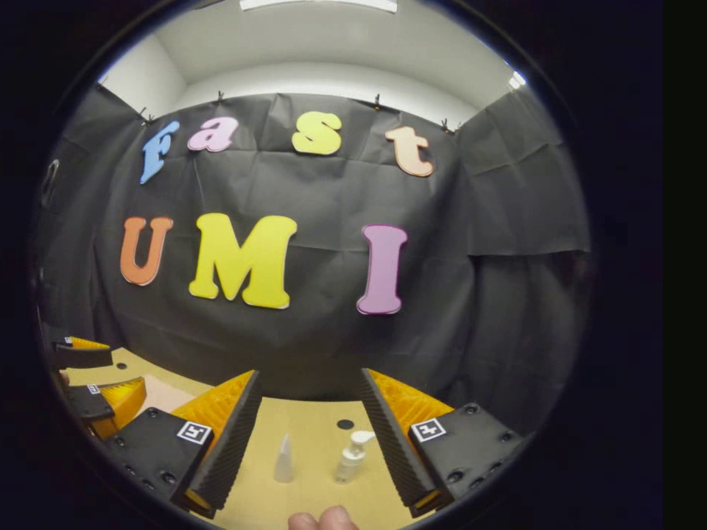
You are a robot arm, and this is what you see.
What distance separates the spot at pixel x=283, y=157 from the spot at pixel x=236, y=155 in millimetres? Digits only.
192

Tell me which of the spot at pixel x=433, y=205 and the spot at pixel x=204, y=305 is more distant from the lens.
spot at pixel x=433, y=205

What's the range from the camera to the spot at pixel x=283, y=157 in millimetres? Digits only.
840

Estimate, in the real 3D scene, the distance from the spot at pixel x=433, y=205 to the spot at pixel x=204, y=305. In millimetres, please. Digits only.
972

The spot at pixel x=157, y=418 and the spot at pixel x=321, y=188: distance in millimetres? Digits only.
888

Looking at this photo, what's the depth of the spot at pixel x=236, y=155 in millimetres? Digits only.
803

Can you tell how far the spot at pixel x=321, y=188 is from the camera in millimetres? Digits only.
849

